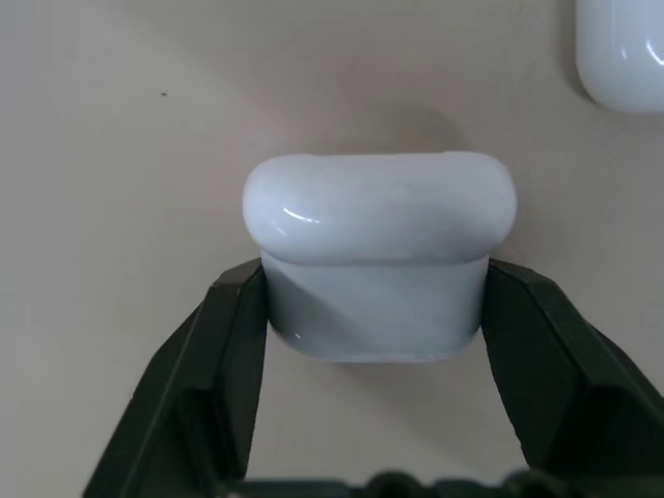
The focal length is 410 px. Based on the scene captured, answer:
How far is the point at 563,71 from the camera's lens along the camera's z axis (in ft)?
0.293

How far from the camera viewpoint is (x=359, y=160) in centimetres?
7.8

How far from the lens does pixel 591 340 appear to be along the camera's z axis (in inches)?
2.51

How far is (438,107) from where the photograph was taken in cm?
9.4

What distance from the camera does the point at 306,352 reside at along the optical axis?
91mm

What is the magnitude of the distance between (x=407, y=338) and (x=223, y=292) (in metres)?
0.040

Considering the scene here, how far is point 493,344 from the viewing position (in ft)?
0.286

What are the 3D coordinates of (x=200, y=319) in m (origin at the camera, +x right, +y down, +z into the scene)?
(-0.023, 0.012, 0.071)

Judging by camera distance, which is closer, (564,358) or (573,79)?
(564,358)

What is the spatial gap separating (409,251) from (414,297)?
0.53 inches

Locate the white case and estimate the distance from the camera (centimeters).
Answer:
(379, 254), 7.5 centimeters

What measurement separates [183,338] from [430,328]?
4.9 cm

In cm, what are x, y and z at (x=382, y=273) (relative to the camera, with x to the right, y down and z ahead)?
(1.0, 0.4, 8.1)

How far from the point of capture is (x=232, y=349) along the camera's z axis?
67mm

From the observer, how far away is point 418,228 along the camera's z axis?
7.1 cm
